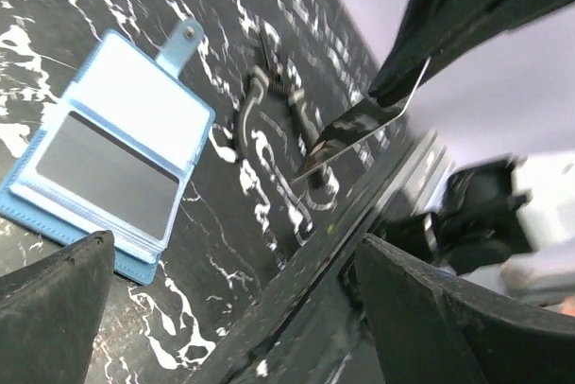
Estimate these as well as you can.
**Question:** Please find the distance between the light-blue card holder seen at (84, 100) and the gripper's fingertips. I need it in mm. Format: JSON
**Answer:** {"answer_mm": 169}

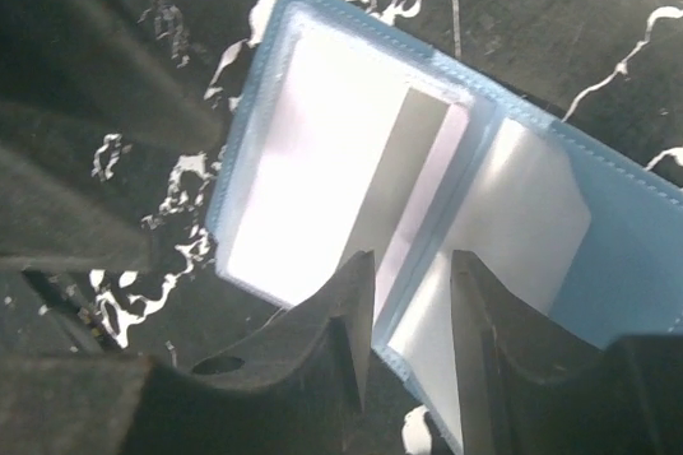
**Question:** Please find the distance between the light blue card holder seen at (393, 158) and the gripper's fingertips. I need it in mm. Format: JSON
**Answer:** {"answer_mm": 30}

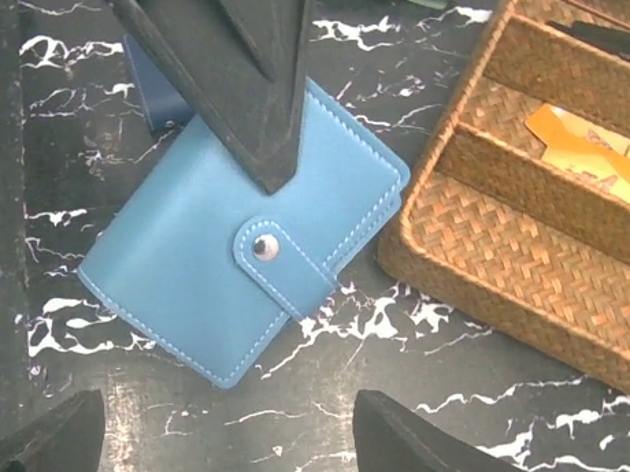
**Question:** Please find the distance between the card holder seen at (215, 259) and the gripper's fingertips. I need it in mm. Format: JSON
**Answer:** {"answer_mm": 72}

